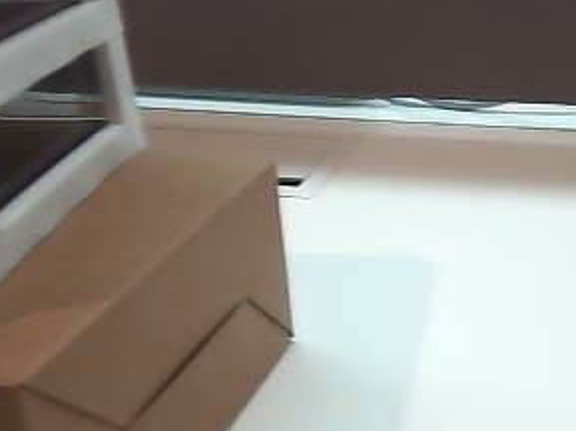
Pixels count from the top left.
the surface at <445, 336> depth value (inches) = 17.0
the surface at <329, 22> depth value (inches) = 27.2
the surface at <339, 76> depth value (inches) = 27.9
